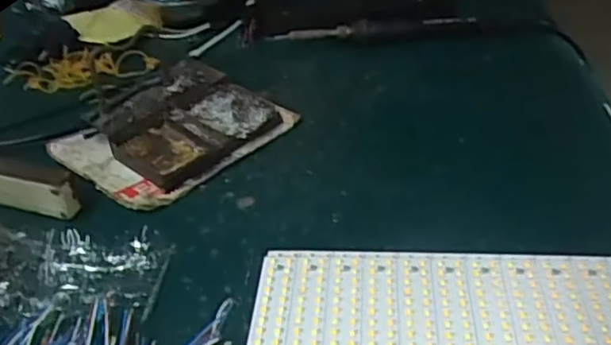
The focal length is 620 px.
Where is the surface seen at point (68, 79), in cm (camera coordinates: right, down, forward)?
(-20.4, -8.0, 53.8)

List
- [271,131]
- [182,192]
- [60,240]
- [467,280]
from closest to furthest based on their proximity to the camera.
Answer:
[467,280] < [60,240] < [182,192] < [271,131]

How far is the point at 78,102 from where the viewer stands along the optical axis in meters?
0.512

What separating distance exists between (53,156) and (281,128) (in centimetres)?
16.5

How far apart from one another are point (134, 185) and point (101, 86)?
0.516ft

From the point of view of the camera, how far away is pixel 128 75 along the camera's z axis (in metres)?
0.538

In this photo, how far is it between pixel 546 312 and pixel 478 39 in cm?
31.0

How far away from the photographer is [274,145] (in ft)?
1.486

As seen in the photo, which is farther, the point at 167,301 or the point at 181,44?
the point at 181,44

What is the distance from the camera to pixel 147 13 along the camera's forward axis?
61.1 centimetres

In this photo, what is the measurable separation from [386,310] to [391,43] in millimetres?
318

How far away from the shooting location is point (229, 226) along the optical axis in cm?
38.8

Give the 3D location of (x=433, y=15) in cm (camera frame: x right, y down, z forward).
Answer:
(11.6, -14.2, 56.5)

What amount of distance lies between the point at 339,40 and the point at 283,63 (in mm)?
58

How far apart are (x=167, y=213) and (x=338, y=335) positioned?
149 mm

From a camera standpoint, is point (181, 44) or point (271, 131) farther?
point (181, 44)

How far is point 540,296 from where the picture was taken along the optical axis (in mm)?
311

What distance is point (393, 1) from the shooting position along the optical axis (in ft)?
2.017

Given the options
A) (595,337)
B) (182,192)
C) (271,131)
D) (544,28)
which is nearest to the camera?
(595,337)

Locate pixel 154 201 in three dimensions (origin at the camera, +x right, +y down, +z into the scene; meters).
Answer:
(-0.096, 0.018, 0.397)

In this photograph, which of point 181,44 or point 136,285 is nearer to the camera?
point 136,285

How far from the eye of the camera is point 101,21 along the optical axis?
0.595m

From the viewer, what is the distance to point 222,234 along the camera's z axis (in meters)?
0.382
